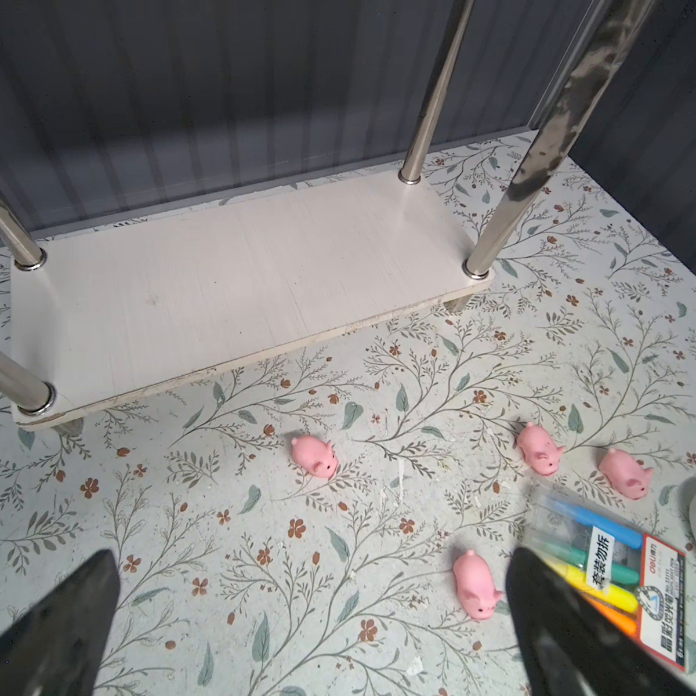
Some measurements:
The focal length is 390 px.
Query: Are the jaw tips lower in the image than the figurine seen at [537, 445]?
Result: Yes.
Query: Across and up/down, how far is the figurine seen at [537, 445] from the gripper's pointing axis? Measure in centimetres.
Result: Aligning the claw with the figurine seen at [537, 445] in the end effector's frame takes 23.2 centimetres to the right and 17.1 centimetres down.
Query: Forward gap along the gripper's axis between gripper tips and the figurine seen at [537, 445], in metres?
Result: Around 0.247 metres forward.
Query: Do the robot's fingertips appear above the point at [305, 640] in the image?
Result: Yes.
